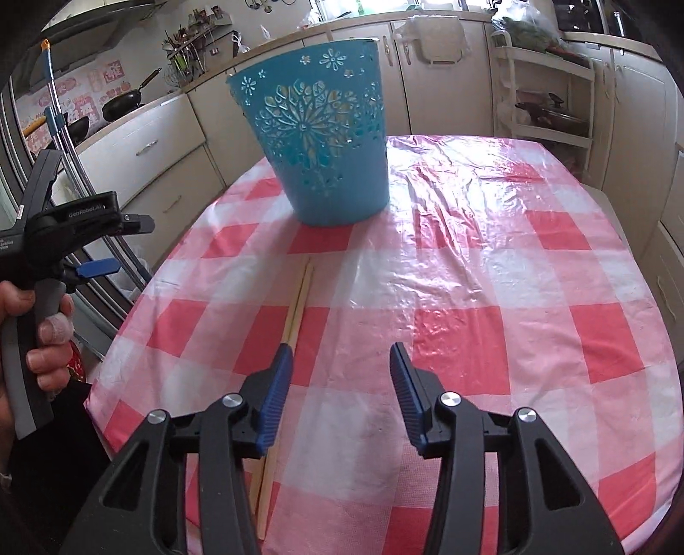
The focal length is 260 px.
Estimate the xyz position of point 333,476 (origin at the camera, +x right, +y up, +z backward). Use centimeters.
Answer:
(-0.4, -9.0, -10.0)

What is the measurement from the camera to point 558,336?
0.379ft

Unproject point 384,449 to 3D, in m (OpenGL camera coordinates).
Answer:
(0.020, -0.077, -0.106)

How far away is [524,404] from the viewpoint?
98 mm

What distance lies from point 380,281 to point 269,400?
0.393 ft

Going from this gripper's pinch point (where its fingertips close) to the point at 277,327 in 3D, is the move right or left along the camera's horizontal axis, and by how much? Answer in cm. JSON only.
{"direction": "left", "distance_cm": 4.5}

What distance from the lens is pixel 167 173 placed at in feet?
3.311

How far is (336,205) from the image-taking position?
21.9cm

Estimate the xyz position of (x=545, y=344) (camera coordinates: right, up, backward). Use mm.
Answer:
(117, -34, -116)

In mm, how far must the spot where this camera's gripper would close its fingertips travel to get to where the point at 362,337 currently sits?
27

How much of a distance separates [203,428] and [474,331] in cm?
14.1

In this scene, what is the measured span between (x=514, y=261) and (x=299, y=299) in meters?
0.161

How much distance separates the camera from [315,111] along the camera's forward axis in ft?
0.499

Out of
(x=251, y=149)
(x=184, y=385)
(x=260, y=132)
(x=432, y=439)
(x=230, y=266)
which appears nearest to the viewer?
(x=432, y=439)

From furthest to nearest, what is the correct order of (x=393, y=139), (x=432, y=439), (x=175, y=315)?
(x=393, y=139)
(x=175, y=315)
(x=432, y=439)

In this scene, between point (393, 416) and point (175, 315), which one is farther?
point (175, 315)

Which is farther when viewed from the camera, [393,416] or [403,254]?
[403,254]

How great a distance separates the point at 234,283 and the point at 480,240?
208mm

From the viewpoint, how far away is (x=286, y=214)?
27.4 cm

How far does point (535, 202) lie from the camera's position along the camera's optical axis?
20.2cm

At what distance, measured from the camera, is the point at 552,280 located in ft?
0.467

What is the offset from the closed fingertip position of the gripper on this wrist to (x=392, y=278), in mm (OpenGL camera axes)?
(34, 41, -51)

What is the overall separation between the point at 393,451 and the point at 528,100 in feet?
3.785

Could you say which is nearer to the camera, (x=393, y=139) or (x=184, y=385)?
(x=184, y=385)

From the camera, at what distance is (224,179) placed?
1398 millimetres

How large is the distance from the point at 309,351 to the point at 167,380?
0.116 meters

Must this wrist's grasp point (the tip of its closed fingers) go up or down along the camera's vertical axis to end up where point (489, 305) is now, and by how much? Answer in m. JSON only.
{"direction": "up", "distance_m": 0.024}
